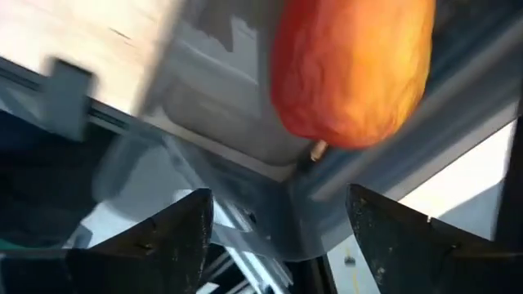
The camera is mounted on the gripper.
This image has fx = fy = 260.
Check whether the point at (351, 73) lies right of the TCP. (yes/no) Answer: yes
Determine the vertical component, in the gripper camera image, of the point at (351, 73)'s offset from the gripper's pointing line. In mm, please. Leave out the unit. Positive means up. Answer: +48
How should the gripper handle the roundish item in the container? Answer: Grip it gently around its sides so it isn't crushed or bruised.
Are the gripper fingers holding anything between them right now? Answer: No, they are apart.
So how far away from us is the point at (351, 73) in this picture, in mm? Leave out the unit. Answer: 92
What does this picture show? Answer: A blurry view past two dark gripper fingers shows a red-orange, rounded object in a grey container, with a pale surface at the upper left.
